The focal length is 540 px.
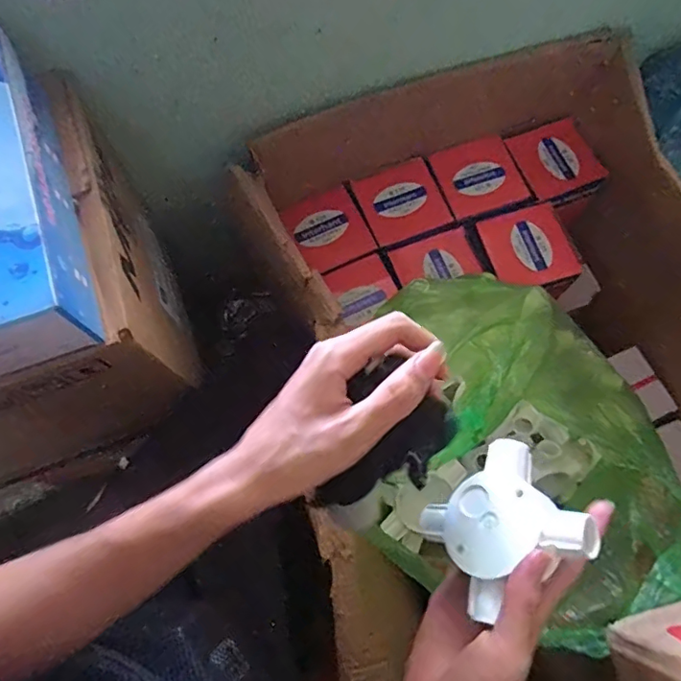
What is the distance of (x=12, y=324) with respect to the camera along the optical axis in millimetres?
370

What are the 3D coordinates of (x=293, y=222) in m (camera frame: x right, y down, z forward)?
(-0.069, -0.173, 0.790)

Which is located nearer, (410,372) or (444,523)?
(410,372)

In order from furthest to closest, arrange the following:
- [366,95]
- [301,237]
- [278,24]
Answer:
[301,237]
[366,95]
[278,24]

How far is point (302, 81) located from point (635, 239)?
1.936 ft

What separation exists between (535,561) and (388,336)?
0.149m

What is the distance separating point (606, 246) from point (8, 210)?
33.47 inches

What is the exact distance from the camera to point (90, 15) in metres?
0.485

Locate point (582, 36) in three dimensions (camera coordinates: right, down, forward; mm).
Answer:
(316, -396, 707)

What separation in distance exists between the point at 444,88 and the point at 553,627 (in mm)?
642

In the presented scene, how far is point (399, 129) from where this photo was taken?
760 mm

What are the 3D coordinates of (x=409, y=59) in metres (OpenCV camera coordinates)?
(0.084, -0.345, 0.667)

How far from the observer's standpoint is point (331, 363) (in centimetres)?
28.6

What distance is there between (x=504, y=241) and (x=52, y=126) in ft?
1.910

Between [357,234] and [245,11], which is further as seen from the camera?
[357,234]

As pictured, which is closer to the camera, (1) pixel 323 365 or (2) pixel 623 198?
(1) pixel 323 365

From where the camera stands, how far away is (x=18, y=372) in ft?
1.418

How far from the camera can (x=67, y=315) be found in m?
0.381

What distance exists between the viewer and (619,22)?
2.265 feet

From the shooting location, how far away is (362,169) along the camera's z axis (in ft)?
2.606

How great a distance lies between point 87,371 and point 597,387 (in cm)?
58.0

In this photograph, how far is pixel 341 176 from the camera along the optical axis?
0.784 metres

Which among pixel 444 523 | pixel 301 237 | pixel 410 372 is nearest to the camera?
pixel 410 372
